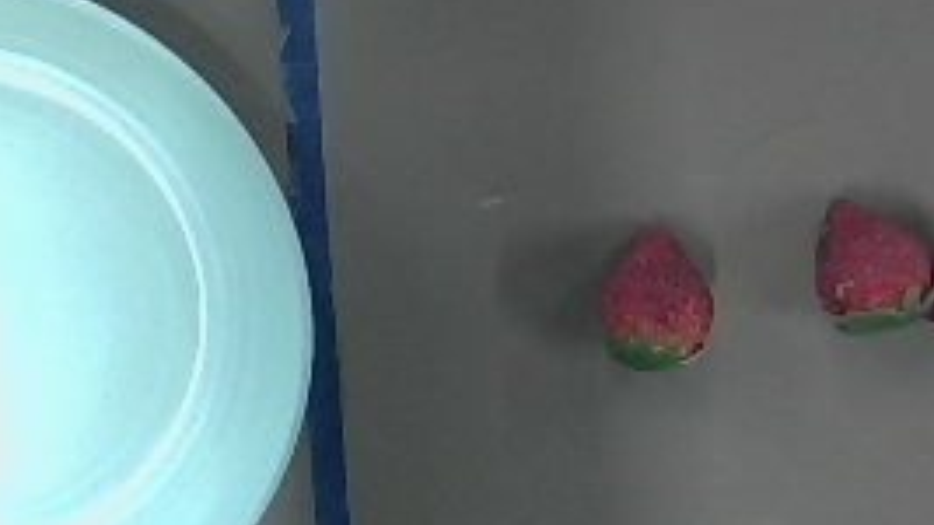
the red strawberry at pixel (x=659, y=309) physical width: 29 mm
